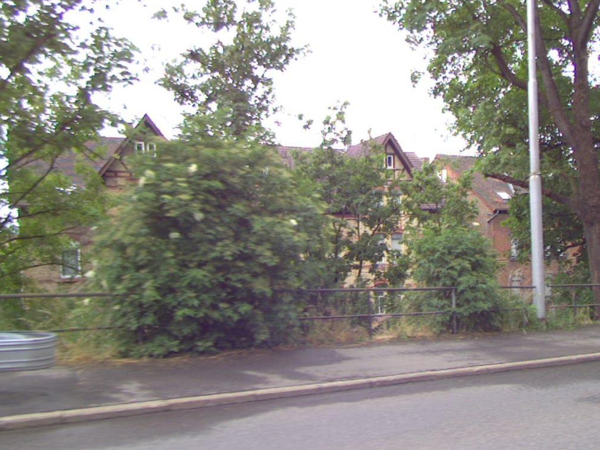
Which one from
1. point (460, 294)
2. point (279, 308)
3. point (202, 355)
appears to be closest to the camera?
point (202, 355)

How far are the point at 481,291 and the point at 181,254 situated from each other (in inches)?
236

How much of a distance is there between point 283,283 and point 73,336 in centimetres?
319

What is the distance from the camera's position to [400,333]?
34.0 feet

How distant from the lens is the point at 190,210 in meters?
8.64

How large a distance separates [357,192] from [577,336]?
1148 cm

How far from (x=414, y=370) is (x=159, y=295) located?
147 inches

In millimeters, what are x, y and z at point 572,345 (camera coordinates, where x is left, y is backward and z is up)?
(-4560, -9567, -1928)

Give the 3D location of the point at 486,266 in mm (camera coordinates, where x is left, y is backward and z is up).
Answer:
(-3787, -11796, -809)

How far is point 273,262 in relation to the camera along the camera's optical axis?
951 centimetres

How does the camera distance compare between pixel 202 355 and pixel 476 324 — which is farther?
pixel 476 324

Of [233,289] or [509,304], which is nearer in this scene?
[233,289]

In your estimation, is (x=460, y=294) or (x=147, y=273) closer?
(x=147, y=273)

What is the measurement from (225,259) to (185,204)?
3.55 feet

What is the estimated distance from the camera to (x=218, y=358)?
8598 mm

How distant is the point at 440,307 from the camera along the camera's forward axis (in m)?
11.3

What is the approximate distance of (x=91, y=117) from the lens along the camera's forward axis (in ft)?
35.6

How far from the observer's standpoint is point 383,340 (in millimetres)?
9741

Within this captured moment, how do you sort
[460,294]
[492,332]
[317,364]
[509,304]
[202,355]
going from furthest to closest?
[509,304] > [460,294] > [492,332] > [202,355] > [317,364]

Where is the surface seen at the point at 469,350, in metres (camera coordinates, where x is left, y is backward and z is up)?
(-2.67, -9.09, -1.91)

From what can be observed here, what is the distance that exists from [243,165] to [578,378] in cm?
559

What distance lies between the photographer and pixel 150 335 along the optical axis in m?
8.59

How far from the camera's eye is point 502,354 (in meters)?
8.78
